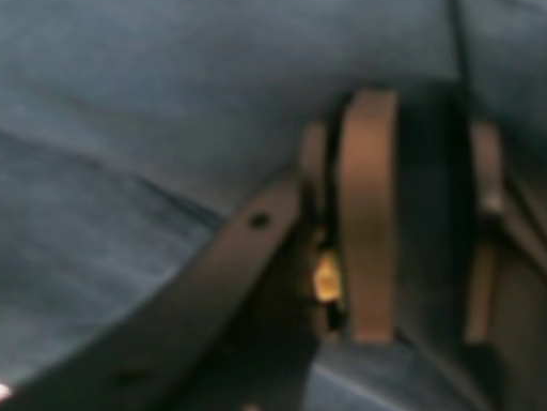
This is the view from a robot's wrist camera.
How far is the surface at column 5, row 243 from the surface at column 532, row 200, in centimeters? It's about 12.1 centimeters.
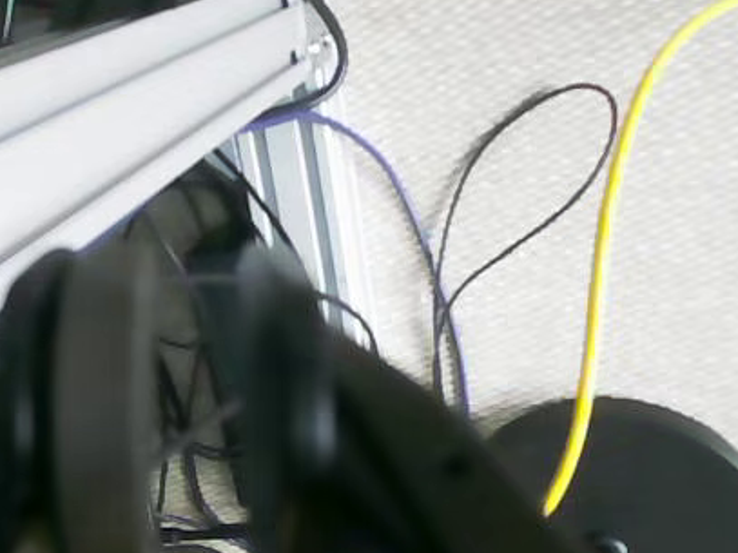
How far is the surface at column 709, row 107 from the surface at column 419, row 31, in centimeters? It's about 17.3 centimeters.
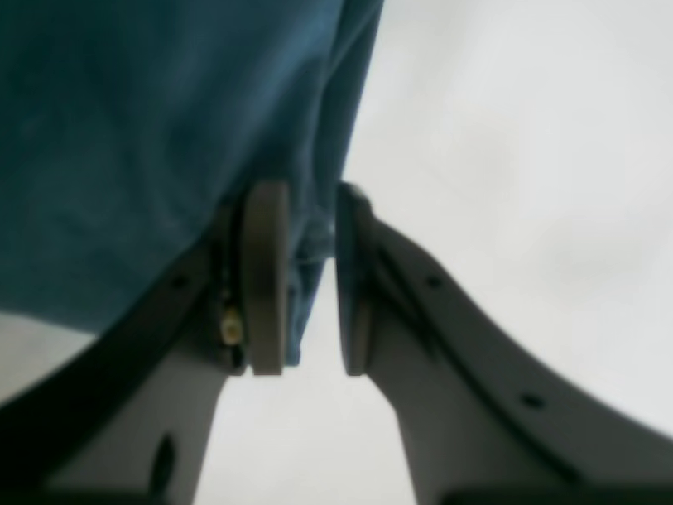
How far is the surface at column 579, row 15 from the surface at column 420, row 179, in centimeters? It's about 9.1 centimeters.
